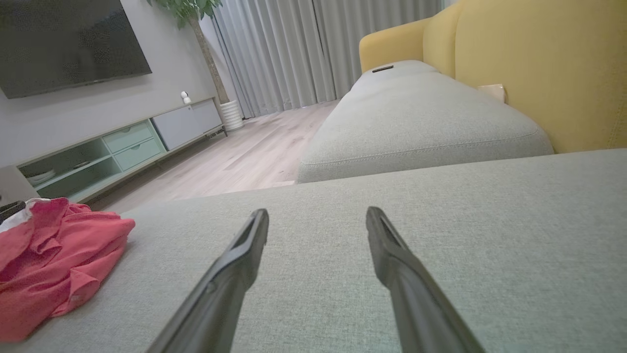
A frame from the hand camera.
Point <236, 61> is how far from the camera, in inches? Relative to the camera, point <236, 61> sits at a depth of 142 inches.
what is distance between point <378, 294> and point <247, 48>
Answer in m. The distance from point <378, 294> to point <247, 48> is 4.10 metres.
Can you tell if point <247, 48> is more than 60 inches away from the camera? Yes.
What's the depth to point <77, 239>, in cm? Point <77, 239> lies at roughly 28 centimetres from the camera.
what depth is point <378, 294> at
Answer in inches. The z-distance from the camera to point <378, 294> is 7 inches.
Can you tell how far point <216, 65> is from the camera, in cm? The distance between the lens and point <216, 65> is 344 centimetres.
